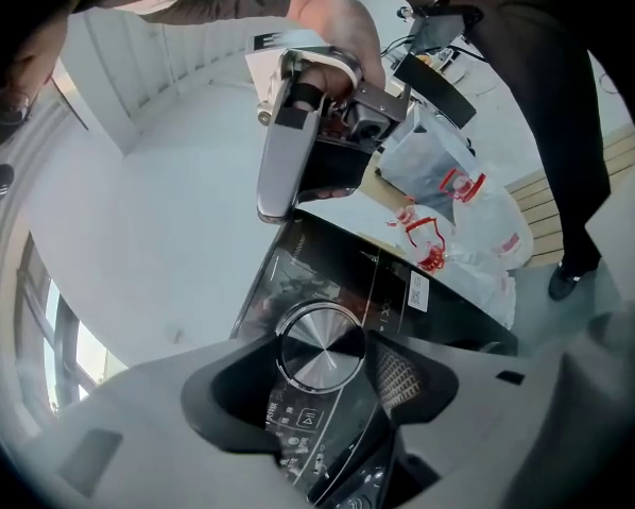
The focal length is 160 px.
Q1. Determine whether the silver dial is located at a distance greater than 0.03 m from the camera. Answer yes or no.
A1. yes

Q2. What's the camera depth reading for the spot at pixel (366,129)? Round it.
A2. 0.12 m

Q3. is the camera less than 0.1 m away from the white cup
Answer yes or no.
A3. not visible

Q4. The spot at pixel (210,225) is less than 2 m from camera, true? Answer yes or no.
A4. yes

